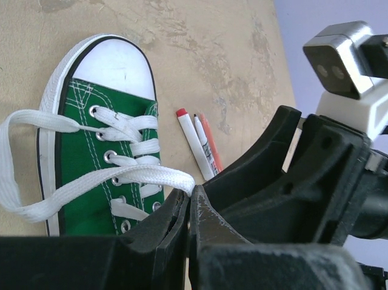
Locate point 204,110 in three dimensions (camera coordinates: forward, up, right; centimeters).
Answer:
(34.9, 4.6, 1.5)

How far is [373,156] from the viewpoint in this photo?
13.1 centimetres

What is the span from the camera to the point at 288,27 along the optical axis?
0.647 meters

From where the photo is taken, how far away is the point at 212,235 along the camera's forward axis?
0.077 m

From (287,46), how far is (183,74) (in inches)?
17.40

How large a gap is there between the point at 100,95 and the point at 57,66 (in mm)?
39

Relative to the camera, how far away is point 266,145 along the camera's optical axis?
0.186 meters

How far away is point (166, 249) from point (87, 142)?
0.143 m

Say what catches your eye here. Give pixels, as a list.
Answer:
- lace (125, 175)

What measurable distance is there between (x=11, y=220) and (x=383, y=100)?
0.236 meters

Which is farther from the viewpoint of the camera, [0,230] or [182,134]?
[182,134]

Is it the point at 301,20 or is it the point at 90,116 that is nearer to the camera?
the point at 90,116

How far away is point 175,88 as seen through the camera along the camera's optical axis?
312 mm

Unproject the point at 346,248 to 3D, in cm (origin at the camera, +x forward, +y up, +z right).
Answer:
(64.5, -26.6, 39.1)

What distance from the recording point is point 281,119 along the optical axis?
18.8 cm

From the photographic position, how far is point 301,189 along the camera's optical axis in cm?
13.7

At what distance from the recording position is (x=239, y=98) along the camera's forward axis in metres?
0.427

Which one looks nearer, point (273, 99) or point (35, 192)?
point (35, 192)
